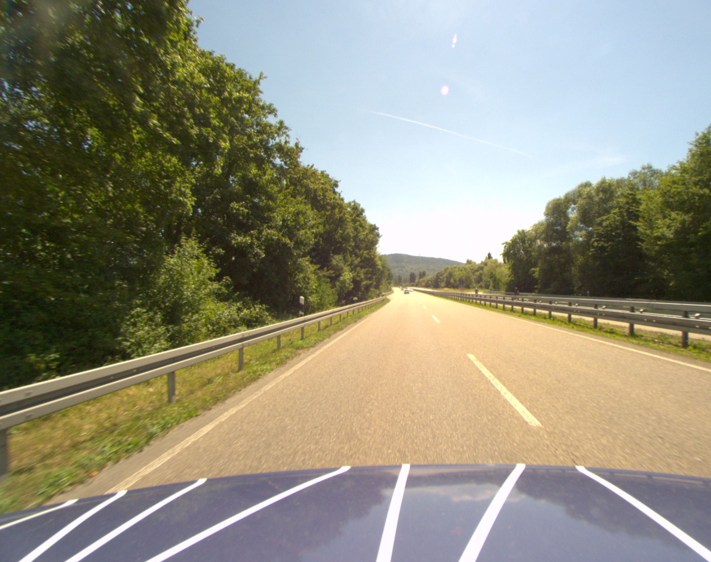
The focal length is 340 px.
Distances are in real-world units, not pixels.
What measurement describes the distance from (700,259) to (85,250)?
34.0 m

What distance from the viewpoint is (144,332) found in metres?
8.18

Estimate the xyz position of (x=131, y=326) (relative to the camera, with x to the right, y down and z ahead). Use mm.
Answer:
(-4355, 937, 7485)

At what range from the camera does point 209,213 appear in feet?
45.7

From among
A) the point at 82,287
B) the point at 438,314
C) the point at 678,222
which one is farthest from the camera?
the point at 678,222

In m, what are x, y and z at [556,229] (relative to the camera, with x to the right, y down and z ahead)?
(29.60, -7.53, 46.03)

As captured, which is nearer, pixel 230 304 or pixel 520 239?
pixel 230 304

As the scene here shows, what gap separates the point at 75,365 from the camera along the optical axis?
22.4ft

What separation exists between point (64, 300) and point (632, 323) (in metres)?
13.1

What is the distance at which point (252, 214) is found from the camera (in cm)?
1541

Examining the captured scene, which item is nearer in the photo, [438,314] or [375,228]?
[438,314]

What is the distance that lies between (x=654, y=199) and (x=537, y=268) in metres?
26.6

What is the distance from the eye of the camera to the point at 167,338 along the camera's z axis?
9.04m

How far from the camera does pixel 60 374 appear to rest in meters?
6.41

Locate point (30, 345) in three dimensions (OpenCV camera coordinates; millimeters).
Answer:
(-4872, 1013, 5990)

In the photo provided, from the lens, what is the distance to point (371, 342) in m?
10.8

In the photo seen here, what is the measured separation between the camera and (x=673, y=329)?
280 inches

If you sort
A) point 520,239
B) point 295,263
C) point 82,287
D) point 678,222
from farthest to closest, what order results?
point 520,239 → point 678,222 → point 295,263 → point 82,287

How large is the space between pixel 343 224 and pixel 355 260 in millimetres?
5026

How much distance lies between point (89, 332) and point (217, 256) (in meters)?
6.22

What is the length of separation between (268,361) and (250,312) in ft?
17.6

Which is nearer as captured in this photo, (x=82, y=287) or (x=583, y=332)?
(x=82, y=287)

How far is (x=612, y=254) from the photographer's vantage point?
3295 centimetres
